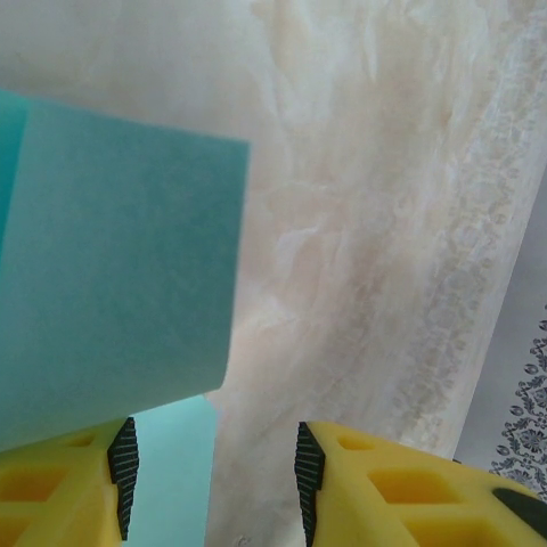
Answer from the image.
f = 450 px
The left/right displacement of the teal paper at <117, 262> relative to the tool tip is 0.02 m left.
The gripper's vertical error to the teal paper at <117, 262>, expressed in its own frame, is 0.04 m up.
